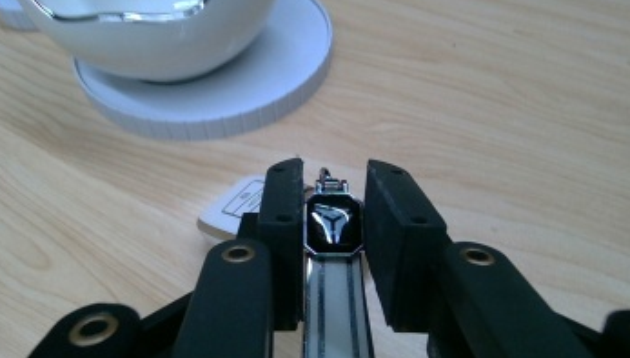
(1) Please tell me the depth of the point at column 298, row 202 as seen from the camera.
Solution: 9 cm
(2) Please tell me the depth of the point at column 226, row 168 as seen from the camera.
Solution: 21 cm
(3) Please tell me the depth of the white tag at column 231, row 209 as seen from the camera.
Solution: 18 cm
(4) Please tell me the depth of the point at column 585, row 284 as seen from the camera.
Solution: 18 cm
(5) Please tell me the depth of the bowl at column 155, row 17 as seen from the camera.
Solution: 17 cm
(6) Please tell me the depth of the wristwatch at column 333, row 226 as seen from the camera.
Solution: 10 cm
